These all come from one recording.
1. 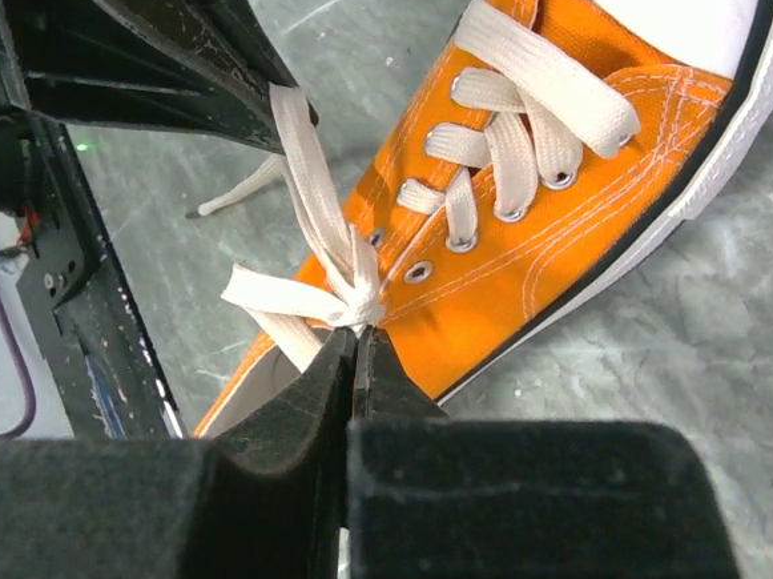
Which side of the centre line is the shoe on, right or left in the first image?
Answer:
right
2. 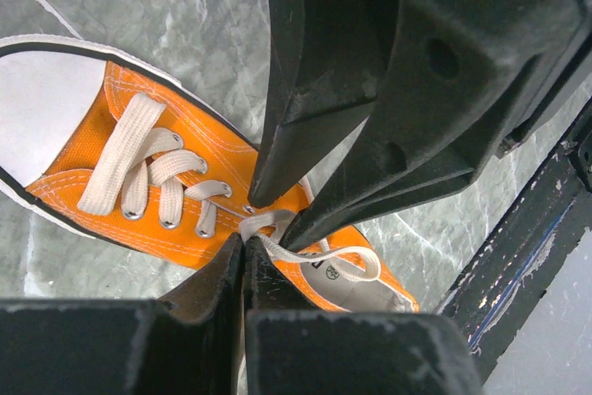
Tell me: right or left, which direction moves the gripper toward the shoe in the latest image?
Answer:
left
